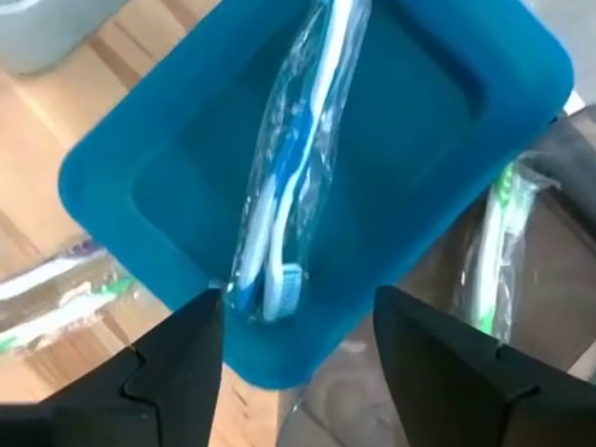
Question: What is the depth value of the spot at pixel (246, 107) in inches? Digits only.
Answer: 9.4

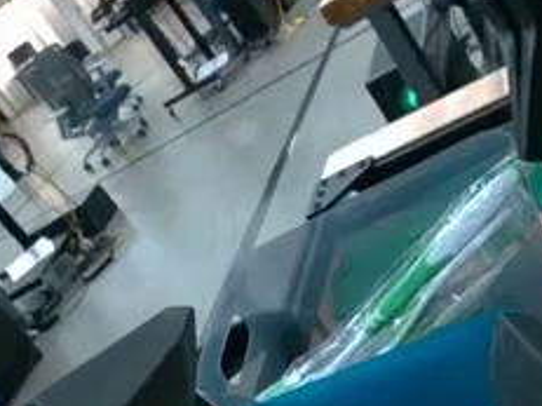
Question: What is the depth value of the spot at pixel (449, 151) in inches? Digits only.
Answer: 18.9

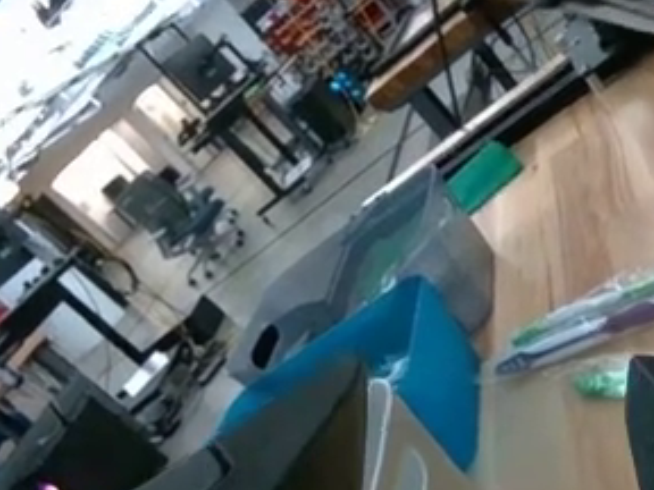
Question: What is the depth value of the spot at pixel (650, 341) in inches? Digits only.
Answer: 12.6

